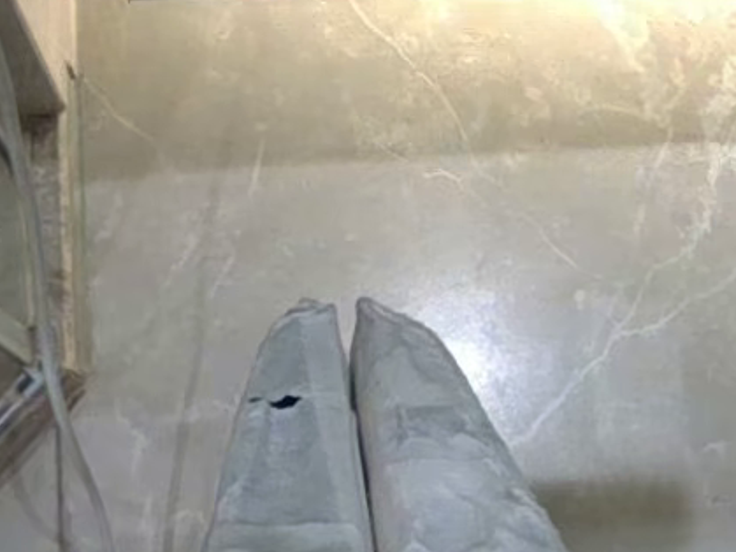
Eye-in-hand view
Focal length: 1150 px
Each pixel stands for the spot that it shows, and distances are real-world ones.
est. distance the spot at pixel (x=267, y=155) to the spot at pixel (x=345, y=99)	6.9 centimeters
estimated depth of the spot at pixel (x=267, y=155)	82.4 centimeters
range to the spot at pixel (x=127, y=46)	83.4 centimeters
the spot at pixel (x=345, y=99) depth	83.8 centimeters
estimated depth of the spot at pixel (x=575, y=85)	85.5 centimeters
